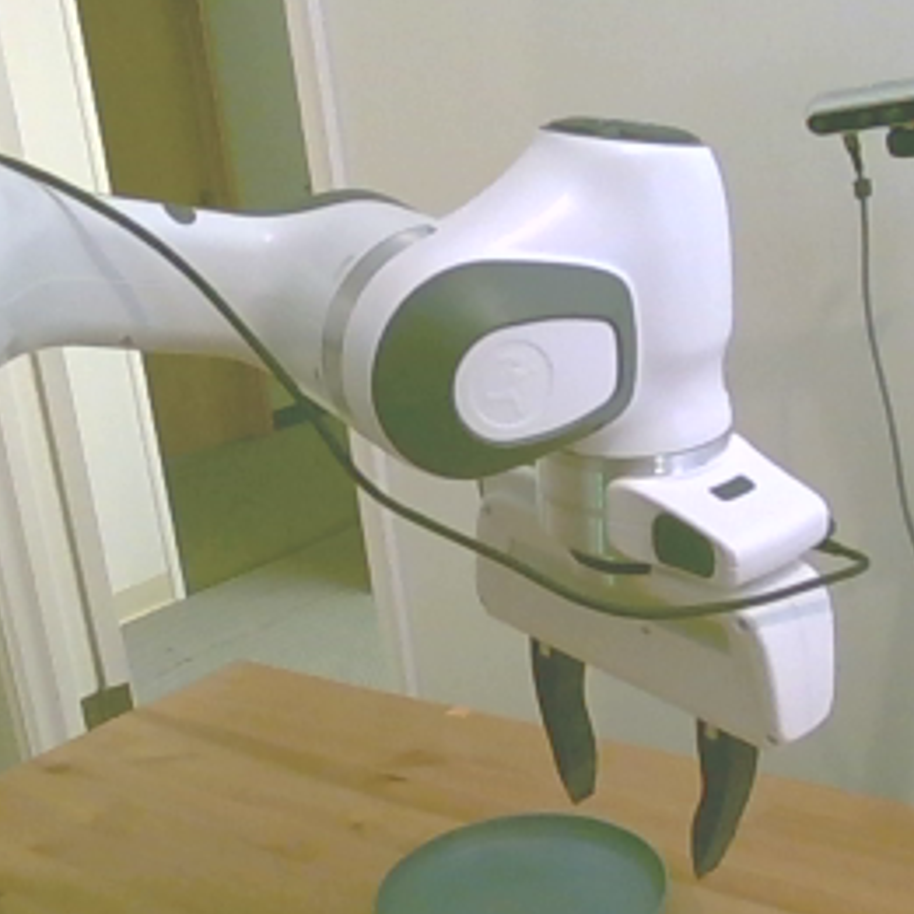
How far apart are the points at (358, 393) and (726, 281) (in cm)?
15.9
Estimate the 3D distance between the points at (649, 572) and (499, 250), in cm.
16.9
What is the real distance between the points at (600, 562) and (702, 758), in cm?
10.4
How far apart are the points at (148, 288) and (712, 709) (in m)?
0.299
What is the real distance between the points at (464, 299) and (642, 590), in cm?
18.4
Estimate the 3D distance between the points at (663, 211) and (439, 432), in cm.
12.4
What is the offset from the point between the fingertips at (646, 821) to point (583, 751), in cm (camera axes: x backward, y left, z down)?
-1.7, 3.0, -3.2
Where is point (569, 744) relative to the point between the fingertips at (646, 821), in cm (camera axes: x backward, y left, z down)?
-1.2, 3.8, -3.7
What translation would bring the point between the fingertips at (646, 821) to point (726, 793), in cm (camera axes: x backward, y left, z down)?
6.2, -2.8, -2.7
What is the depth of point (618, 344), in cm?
52.1
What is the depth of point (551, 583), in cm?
66.1
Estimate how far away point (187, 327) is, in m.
0.573
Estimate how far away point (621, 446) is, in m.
0.566
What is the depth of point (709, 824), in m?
0.638
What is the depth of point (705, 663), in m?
0.594
